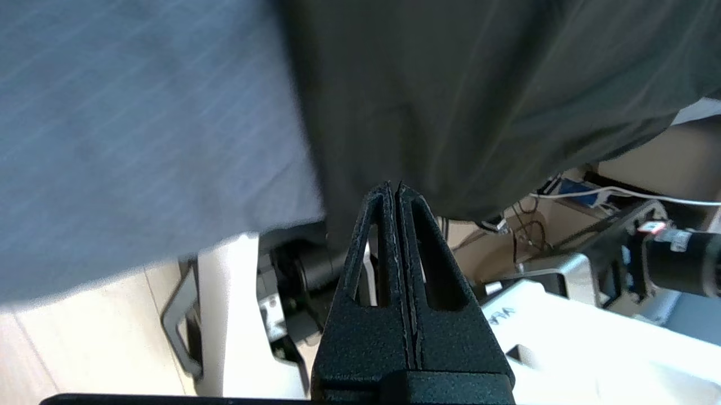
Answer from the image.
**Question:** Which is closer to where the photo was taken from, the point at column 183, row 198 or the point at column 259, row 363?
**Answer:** The point at column 183, row 198 is nearer.

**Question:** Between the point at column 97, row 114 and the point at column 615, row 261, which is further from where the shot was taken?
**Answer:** I think the point at column 615, row 261.

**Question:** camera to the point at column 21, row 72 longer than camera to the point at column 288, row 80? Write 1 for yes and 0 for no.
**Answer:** 0

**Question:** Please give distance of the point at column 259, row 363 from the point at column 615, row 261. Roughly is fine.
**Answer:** Approximately 21 in.

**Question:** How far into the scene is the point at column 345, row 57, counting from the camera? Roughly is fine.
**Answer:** I'd estimate 6 in.

